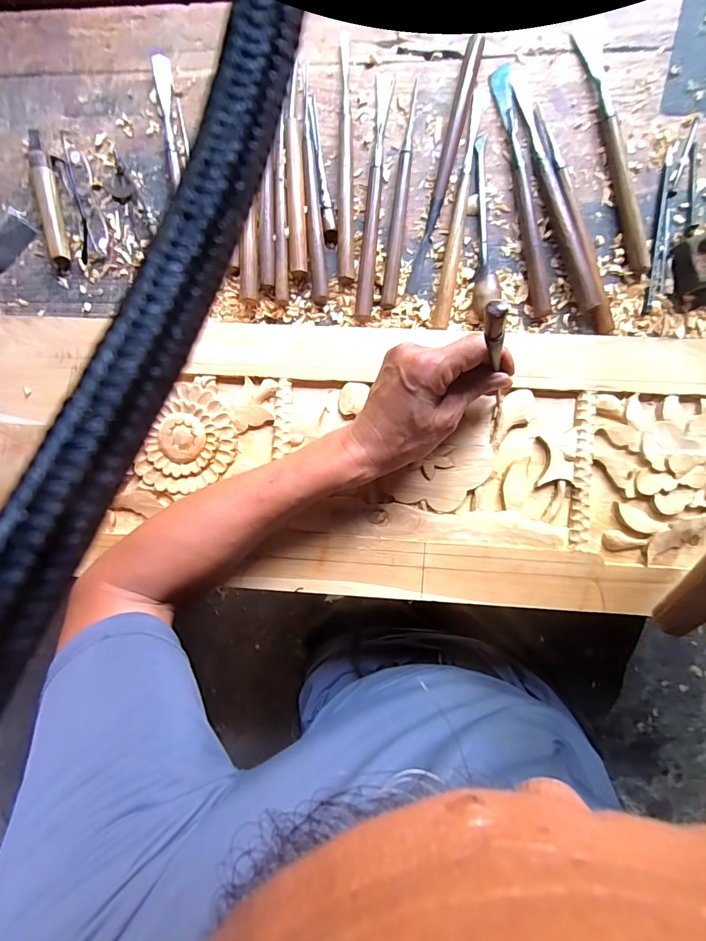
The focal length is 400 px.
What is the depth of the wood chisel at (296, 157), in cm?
42.9
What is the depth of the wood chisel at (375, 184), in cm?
42.3
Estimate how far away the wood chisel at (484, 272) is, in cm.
41.8
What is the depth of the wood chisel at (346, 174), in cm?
42.7
